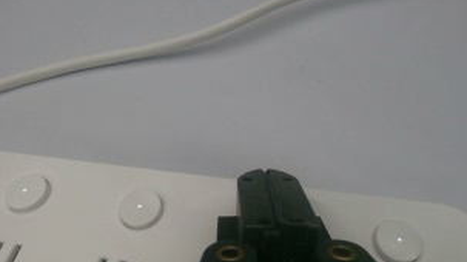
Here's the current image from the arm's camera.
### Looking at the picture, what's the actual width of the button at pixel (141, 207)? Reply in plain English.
To grasp the button at pixel (141, 207), the gripper must open about 1.5 centimeters.

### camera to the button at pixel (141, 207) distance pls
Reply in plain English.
In this image, the depth of the button at pixel (141, 207) is roughly 11.6 centimeters.

